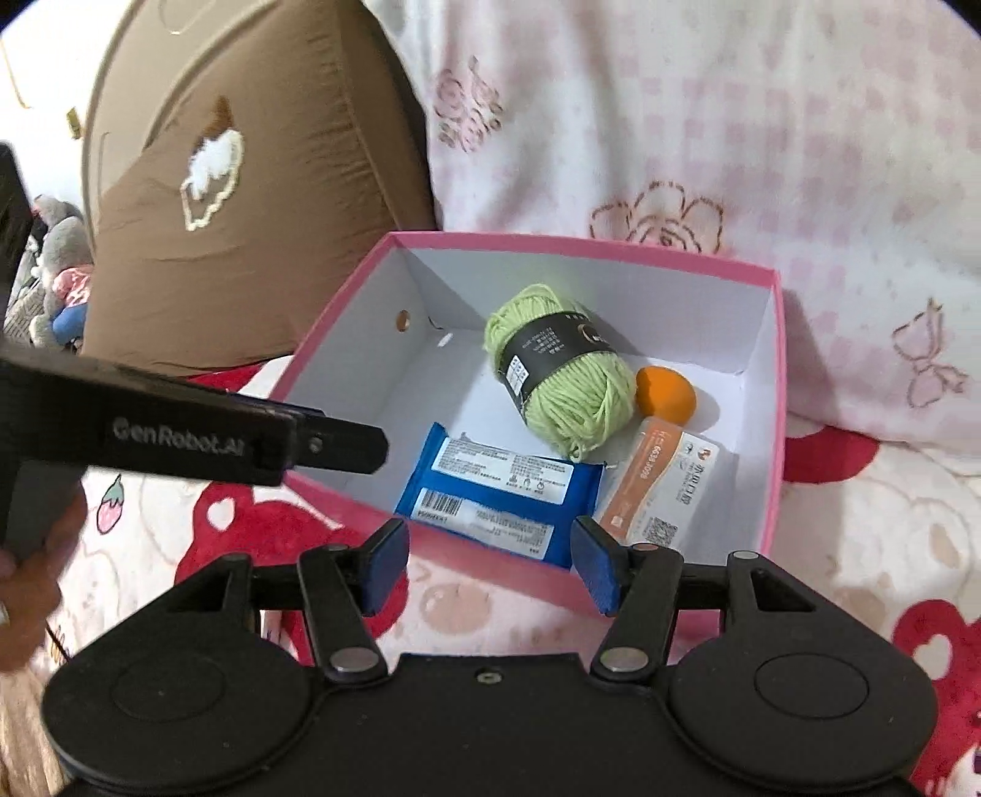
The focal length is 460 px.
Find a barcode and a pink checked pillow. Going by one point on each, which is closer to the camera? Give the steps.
Barcode: pixel (437, 502), depth ~ 29.2 cm
Pink checked pillow: pixel (805, 139), depth ~ 18.2 cm
Compare the depths: 18.2 < 29.2
Answer: pink checked pillow
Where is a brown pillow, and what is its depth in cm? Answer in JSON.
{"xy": [216, 266], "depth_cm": 39.4}
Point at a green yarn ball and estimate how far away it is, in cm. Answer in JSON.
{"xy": [584, 402], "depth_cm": 26.5}
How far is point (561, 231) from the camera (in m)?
0.303
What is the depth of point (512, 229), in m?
0.321
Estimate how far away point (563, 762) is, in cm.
4.0
